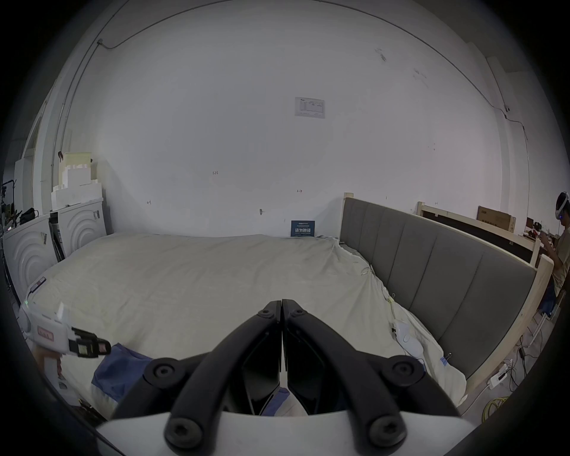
Measured from the camera, is point (x=365, y=276) farther than point (x=275, y=307)? yes
Find which of point (x=336, y=109) and point (x=426, y=234) lies farther from the camera. point (x=336, y=109)
Looking at this photo, what's the depth of point (x=189, y=131)? 100.2 cm
Could you figure out which of point (x=413, y=219) and point (x=163, y=241) is farther away? point (x=163, y=241)
Report the point-to-point distance between point (x=336, y=109) and point (x=163, y=241). 157.7 cm
